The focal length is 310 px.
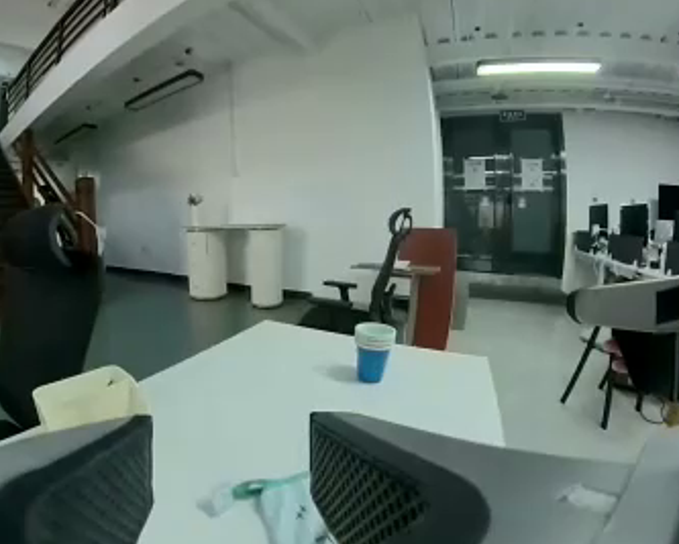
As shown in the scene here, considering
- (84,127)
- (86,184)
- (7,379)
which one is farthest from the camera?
(84,127)

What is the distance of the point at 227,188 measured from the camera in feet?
10.175

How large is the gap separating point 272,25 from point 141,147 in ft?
8.092

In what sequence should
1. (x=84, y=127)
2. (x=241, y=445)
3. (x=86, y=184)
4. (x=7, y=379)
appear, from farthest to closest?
1. (x=84, y=127)
2. (x=86, y=184)
3. (x=7, y=379)
4. (x=241, y=445)

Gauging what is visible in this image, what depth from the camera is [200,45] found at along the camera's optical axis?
2404 millimetres

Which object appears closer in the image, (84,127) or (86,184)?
(86,184)

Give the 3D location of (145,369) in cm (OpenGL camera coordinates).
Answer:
(-103.8, -57.1, -142.8)

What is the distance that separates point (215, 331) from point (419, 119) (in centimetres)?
234.8

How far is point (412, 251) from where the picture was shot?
251.6cm

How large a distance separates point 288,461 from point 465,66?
426.7cm

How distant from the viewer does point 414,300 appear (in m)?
2.421

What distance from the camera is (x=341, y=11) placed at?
7.385ft

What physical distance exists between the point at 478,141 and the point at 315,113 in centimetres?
307.7

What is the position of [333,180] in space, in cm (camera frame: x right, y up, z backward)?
(-3.1, 82.0, -276.1)

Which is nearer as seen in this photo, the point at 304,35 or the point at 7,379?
the point at 7,379

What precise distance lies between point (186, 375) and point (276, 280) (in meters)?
2.242

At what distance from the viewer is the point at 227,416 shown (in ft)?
1.419

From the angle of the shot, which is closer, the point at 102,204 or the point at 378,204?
the point at 378,204

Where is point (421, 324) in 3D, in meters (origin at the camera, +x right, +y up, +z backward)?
(0.657, -0.416, -2.554)

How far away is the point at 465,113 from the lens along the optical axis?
14.946 feet

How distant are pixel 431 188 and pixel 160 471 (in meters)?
2.615

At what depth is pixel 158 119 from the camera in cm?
326.0

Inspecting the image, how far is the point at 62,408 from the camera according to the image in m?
0.226
